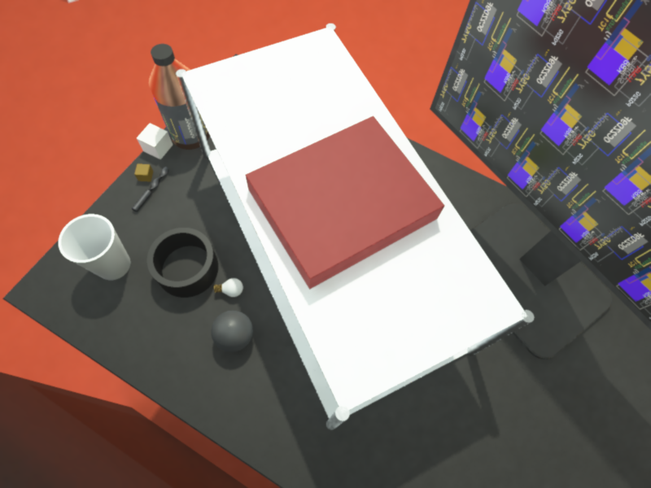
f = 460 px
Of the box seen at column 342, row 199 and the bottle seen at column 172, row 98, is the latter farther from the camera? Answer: yes
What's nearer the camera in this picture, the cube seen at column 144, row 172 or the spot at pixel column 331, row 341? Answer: The spot at pixel column 331, row 341, it seems.
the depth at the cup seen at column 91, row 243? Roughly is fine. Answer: It's roughly 662 mm from the lens.
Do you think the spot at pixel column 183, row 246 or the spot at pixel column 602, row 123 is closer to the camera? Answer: The spot at pixel column 602, row 123, I think.
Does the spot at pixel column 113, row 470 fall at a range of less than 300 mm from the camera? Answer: no
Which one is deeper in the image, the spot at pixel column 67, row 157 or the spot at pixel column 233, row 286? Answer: Farther: the spot at pixel column 67, row 157
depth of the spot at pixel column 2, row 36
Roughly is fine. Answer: It's about 1918 mm away.
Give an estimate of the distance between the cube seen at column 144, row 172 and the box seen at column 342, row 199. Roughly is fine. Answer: 397 mm or so.
